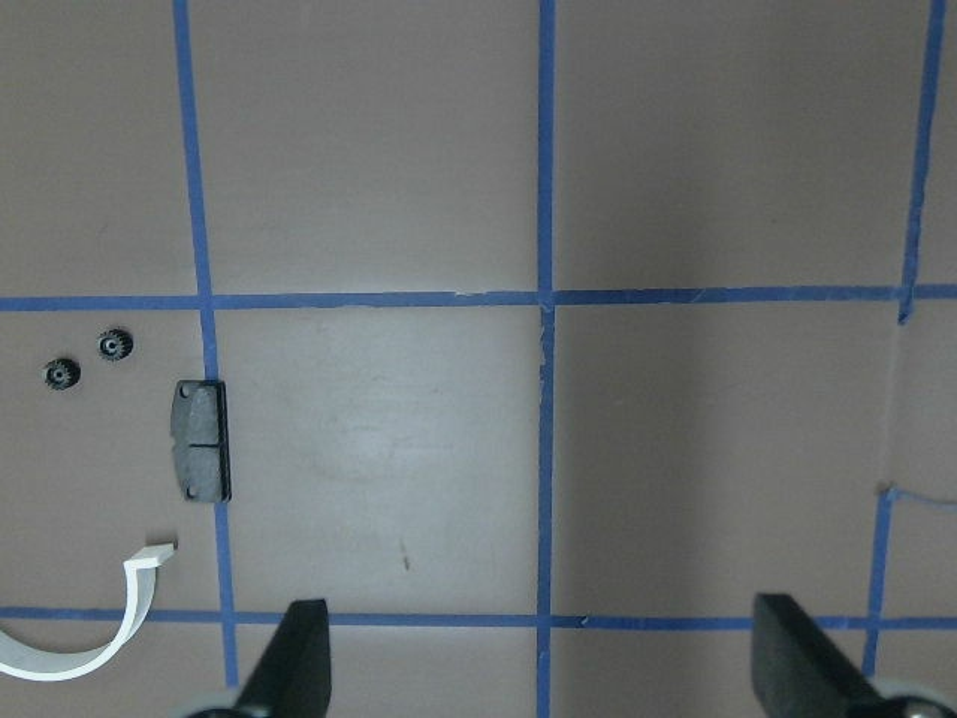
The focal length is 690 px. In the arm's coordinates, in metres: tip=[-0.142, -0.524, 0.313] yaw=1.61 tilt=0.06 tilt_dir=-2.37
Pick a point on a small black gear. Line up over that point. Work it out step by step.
Small black gear: at (114, 344)
Spot straight below the gripper: (521, 411)
Error right in the picture ≈ -0.282 m
Error up in the picture ≈ 0.052 m
Picture right, in the arm's axes = (cos(yaw), sin(yaw)) = (cos(1.61), sin(1.61)) = (-0.039, 0.999)
Picture up, in the arm's axes = (-sin(yaw), cos(yaw)) = (-0.999, -0.039)
Move = error right · picture right + error up · picture up = -0.282 · (-0.039, 0.999) + 0.052 · (-0.999, -0.039) = (-0.041, -0.284) m
New position = tip + move = (-0.142, -0.524) + (-0.041, -0.284) = (-0.183, -0.808) m
Distance to move = √((-0.041)² + (-0.284)²) = 0.287 m
Lined up to begin with (within 0.02 m)? 0.287 ≥ 0.02, so no
